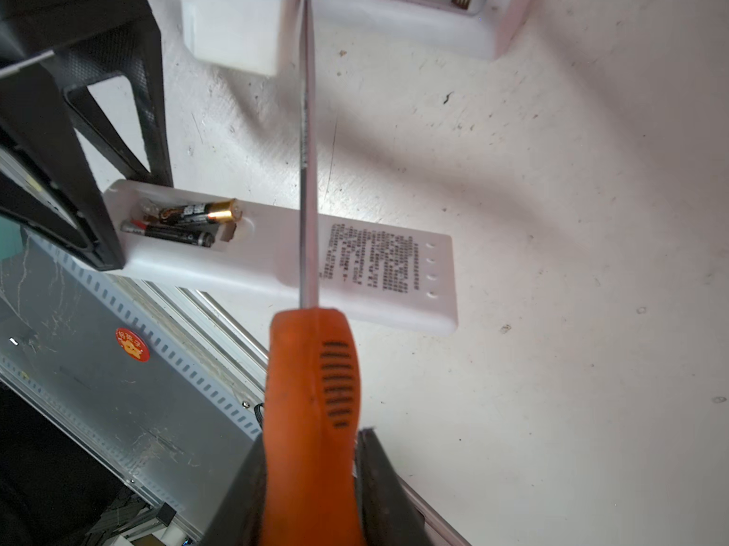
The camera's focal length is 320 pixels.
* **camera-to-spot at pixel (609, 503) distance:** 30cm
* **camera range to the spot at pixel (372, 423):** 32cm
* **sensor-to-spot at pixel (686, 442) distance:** 25cm
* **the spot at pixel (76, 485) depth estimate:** 66cm
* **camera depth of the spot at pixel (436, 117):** 18cm
